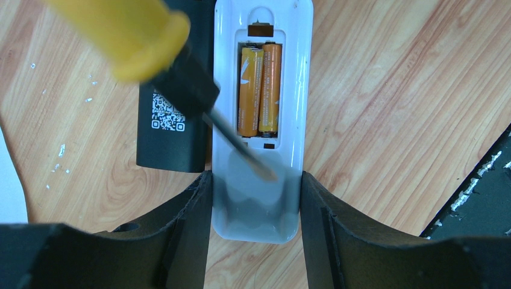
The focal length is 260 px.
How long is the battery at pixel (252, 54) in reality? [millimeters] The actual length of the battery at pixel (252, 54) is close to 42 millimeters.
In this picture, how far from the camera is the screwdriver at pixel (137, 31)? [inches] From the lens, the screwdriver at pixel (137, 31) is about 1.9 inches away.
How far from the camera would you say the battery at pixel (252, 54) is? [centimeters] The depth of the battery at pixel (252, 54) is 12.2 centimeters.
